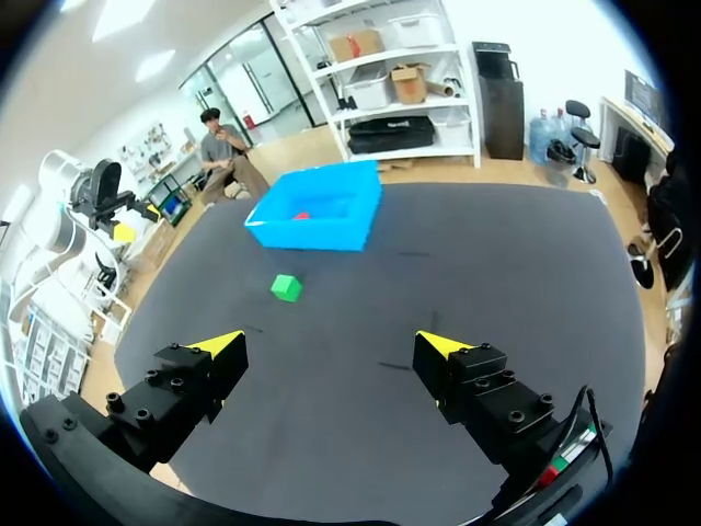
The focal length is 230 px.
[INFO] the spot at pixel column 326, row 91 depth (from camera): 278.5 centimeters
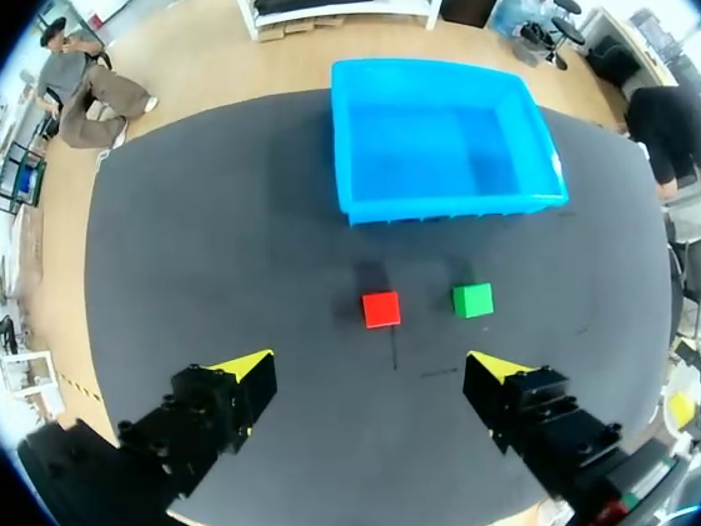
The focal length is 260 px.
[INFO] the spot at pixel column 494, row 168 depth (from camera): 26.4 centimeters
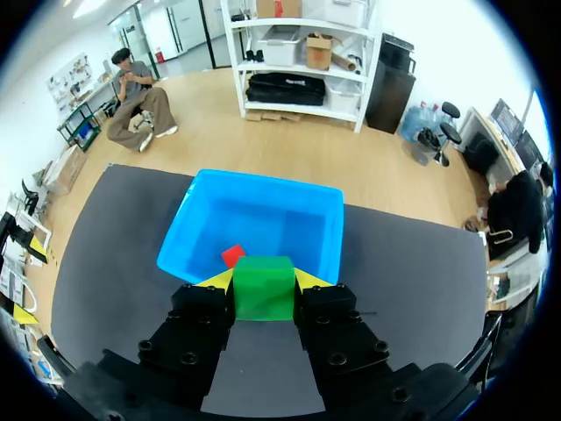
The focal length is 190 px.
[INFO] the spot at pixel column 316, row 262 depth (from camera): 26.8 centimeters
